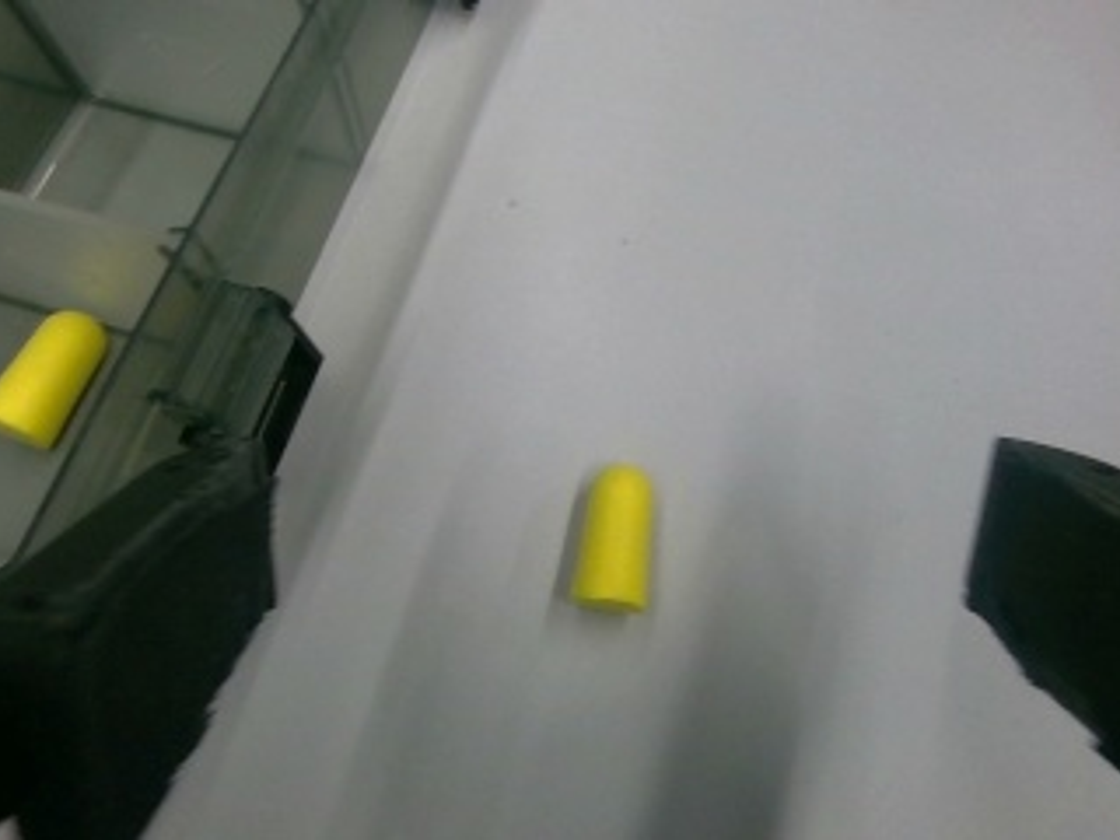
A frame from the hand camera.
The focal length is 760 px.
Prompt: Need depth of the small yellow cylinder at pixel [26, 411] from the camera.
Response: 12.7 cm

